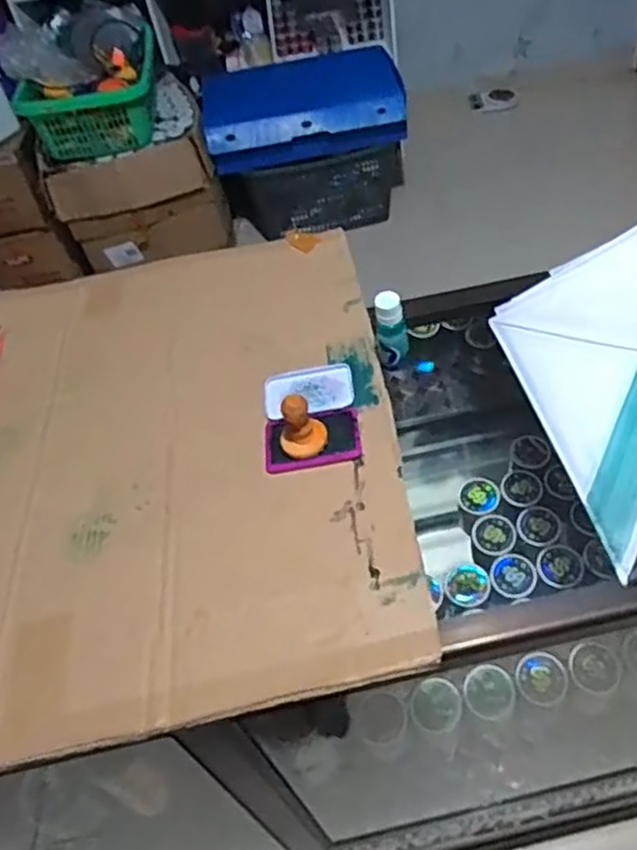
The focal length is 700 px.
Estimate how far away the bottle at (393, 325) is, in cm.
77.8
